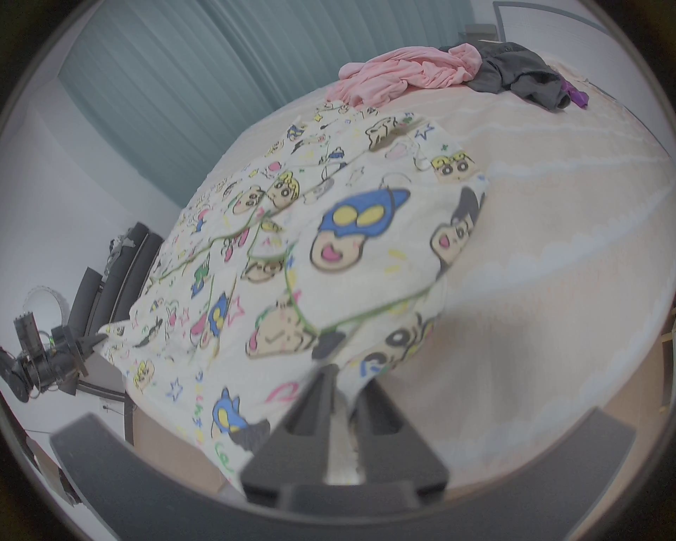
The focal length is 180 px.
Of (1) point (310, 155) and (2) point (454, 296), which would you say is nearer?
(2) point (454, 296)

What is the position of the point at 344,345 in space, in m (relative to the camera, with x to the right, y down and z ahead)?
(0.003, 0.034, 0.079)

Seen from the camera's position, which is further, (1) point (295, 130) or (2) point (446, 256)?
(1) point (295, 130)

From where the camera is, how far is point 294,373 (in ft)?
0.25

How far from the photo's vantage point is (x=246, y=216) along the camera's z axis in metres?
0.20

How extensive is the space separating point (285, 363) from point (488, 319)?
0.327ft

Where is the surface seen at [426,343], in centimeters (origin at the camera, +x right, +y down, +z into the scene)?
(4.2, 3.5, 7.8)

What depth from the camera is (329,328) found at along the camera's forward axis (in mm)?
80

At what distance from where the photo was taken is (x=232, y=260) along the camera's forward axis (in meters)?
0.16

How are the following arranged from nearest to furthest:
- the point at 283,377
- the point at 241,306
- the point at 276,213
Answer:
the point at 283,377 → the point at 241,306 → the point at 276,213

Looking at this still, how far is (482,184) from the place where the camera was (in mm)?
96

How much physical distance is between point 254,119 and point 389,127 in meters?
1.62

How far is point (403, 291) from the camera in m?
0.08

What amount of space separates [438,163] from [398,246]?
10.3 cm

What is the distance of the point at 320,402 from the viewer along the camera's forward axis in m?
0.06

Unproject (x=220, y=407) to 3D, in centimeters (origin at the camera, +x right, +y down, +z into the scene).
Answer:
(-7.4, 8.6, 8.6)

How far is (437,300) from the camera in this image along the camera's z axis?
0.08 m

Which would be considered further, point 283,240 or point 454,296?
point 283,240

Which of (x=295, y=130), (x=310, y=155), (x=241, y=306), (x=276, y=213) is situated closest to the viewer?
(x=241, y=306)

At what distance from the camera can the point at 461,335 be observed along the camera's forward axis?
72mm

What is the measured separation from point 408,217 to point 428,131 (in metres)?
0.14

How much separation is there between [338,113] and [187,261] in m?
0.39

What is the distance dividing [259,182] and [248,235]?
0.375ft
